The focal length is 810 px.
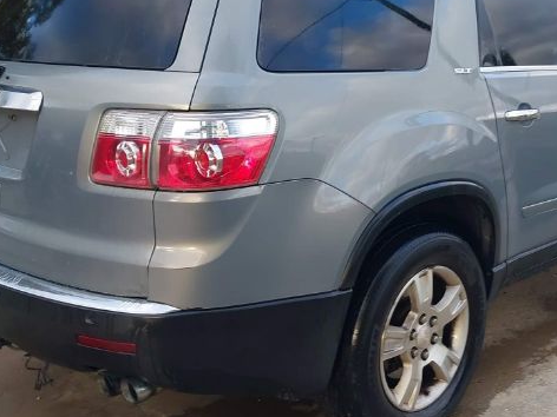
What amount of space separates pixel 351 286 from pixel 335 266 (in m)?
0.11

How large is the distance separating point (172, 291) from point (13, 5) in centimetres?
150

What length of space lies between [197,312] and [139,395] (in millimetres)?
421

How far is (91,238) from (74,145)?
290 millimetres

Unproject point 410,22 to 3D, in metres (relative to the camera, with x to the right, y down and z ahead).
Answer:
(0.49, -0.69, 2.95)

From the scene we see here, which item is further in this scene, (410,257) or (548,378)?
(548,378)

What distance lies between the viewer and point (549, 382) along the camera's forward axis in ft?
11.6

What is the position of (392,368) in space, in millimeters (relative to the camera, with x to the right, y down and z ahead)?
(428, 598, 3044)

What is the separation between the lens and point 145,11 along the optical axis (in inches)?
102

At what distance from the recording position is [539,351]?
3870mm

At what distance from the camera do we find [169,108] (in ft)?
7.76

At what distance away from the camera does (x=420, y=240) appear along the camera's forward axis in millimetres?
2872

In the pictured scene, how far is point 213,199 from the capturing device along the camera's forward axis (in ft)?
7.74

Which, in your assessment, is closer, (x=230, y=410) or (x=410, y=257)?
(x=410, y=257)

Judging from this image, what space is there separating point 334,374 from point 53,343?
0.91 meters

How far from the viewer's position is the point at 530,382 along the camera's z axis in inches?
140

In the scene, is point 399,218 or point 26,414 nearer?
point 399,218

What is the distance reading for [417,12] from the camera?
2.98 m

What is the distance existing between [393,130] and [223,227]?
718 mm

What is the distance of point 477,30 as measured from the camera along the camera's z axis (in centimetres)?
316

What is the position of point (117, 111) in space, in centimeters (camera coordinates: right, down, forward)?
(-48, -29, 246)
